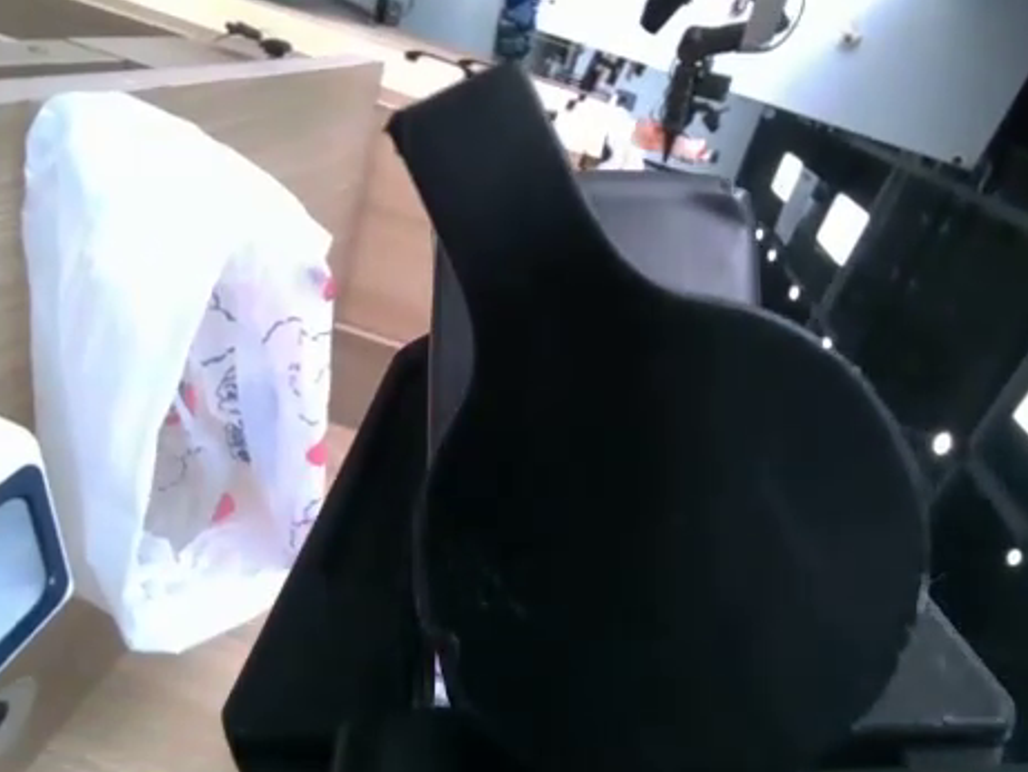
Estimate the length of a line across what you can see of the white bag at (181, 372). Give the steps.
True size ≈ 17.2 cm
Endpoints: (34, 372), (328, 372)
Size in pixels = 328 - 34 = 294 px
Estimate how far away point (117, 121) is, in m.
0.343
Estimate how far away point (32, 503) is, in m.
0.330
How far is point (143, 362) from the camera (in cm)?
35.0
